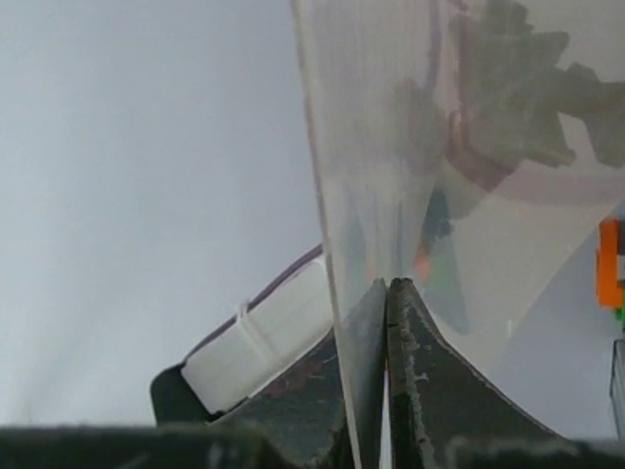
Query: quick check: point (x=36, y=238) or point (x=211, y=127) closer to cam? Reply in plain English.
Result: Point (x=211, y=127) is closer to the camera.
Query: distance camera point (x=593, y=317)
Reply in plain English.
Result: Roughly 797 millimeters from the viewpoint.
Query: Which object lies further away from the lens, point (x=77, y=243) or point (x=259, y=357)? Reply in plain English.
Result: Probably point (x=77, y=243).
